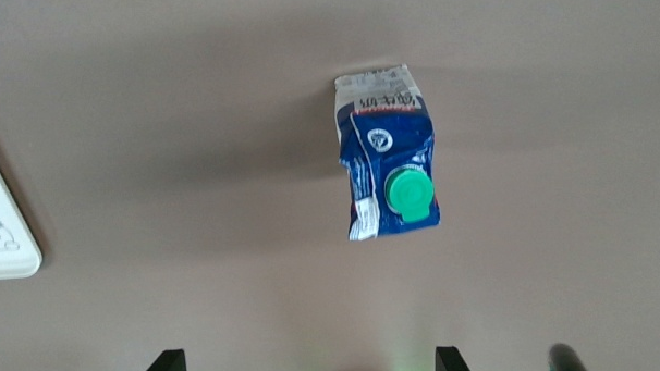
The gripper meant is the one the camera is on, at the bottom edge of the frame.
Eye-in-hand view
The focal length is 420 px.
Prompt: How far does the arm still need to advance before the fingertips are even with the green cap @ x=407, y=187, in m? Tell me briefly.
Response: 0.125 m or so.

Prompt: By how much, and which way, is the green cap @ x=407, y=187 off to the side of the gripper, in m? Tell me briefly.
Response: 0.058 m right, approximately.

